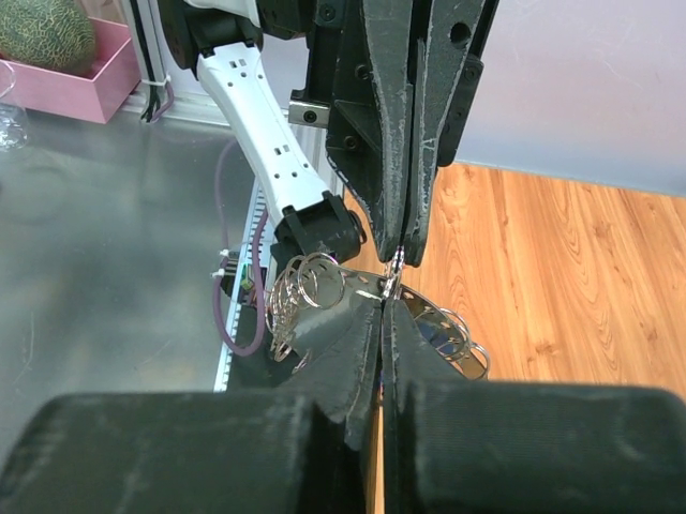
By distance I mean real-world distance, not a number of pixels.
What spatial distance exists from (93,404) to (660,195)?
97.3 cm

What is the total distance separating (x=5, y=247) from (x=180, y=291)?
8.22 inches

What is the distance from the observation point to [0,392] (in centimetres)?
49.2

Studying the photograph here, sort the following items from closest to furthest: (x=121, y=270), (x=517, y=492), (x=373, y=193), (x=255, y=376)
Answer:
1. (x=517, y=492)
2. (x=373, y=193)
3. (x=255, y=376)
4. (x=121, y=270)

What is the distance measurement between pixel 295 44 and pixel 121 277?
0.400 m

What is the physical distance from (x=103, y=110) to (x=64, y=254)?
8.67 inches

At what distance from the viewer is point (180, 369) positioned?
20.63 inches

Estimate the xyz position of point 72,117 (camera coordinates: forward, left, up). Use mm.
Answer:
(685, 385, 200)

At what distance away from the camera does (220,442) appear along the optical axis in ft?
0.108

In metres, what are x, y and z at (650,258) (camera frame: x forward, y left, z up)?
(0.708, -0.502, -0.003)

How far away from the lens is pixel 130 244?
59.7 cm

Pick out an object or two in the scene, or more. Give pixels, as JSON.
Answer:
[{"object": "keyring", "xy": [302, 287]}]

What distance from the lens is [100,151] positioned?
667mm

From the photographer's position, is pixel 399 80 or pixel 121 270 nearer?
pixel 399 80

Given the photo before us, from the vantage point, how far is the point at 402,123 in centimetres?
14.9

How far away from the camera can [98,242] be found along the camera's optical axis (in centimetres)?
59.4

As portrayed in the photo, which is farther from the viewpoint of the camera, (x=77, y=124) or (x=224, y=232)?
(x=77, y=124)

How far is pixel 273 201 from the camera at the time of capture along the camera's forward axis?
0.482 meters
